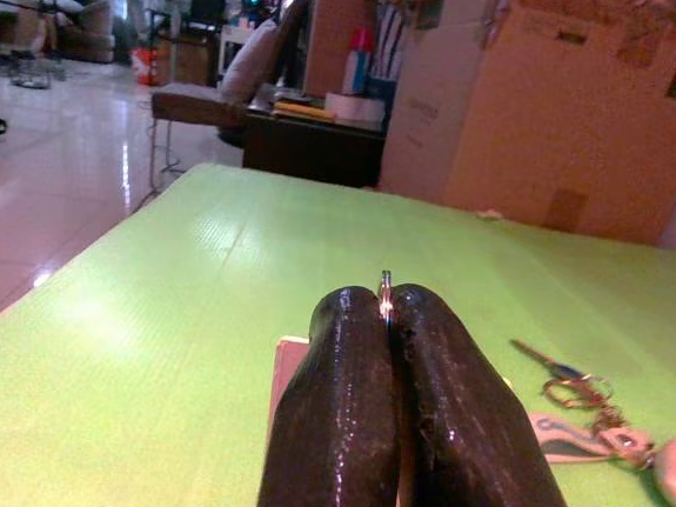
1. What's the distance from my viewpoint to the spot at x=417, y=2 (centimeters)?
Approximately 78 cm.
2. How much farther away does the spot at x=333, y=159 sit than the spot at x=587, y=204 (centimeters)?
Approximately 32 cm.
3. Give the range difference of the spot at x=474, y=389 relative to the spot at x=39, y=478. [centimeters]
Approximately -10 cm.
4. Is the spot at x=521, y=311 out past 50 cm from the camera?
No.
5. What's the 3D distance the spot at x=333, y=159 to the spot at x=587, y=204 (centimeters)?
Approximately 48 cm.
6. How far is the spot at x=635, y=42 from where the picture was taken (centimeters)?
Approximately 53 cm.
